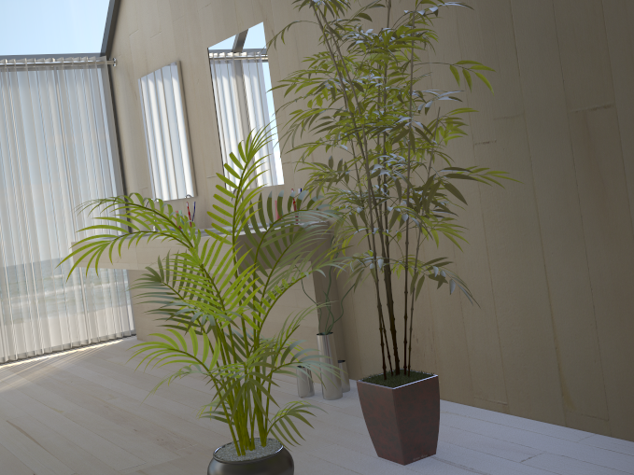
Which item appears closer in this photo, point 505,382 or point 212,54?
point 505,382

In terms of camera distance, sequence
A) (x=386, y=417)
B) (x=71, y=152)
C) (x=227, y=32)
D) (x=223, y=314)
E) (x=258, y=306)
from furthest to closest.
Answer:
(x=71, y=152) > (x=227, y=32) > (x=386, y=417) > (x=258, y=306) > (x=223, y=314)

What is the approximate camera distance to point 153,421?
12.2ft

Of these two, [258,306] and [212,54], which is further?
[212,54]

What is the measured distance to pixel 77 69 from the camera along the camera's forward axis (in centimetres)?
587

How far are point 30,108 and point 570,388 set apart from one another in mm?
4178

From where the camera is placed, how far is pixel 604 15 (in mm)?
2640

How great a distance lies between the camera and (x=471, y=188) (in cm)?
323

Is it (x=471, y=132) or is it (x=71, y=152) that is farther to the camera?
(x=71, y=152)

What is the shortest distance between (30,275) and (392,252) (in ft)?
10.0

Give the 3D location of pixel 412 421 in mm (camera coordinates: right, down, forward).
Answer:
(312, 606, 2814)

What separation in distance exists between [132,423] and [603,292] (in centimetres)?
210

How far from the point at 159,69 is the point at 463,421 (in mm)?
3204

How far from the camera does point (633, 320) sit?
2.74m

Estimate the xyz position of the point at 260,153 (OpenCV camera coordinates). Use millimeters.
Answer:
(-306, -459, 4486)

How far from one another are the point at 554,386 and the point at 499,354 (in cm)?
26

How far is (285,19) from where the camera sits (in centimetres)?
410

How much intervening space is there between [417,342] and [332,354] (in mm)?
384

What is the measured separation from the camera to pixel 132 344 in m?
5.82

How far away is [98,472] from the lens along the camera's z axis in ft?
10.1

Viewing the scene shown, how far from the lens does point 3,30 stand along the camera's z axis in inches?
591

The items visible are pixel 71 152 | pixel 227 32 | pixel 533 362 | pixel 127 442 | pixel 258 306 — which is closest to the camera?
pixel 258 306

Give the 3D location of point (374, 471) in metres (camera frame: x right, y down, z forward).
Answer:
(0.19, 0.77, 2.79)
